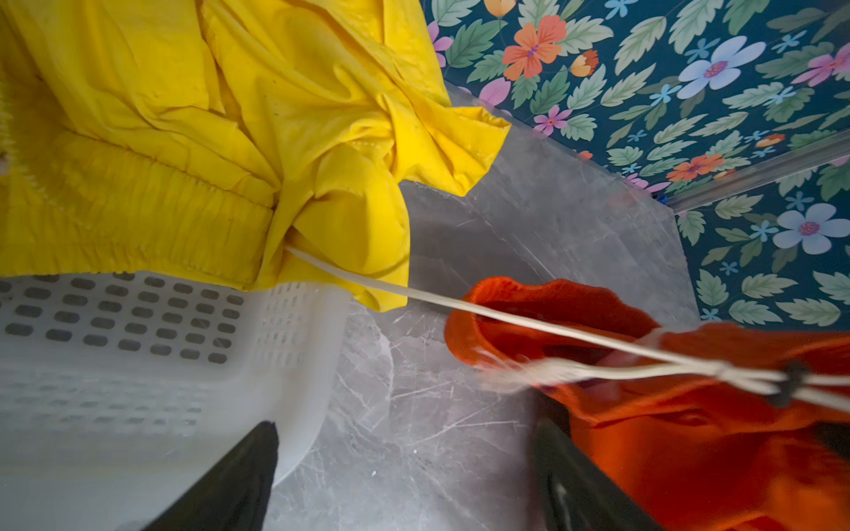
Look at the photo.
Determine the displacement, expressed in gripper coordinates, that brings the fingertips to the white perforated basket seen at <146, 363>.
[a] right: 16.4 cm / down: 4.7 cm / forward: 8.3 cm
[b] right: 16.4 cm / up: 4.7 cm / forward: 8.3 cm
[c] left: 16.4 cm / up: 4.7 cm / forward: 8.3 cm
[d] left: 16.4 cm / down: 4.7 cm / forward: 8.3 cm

d

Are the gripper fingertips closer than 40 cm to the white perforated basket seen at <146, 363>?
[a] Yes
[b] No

a

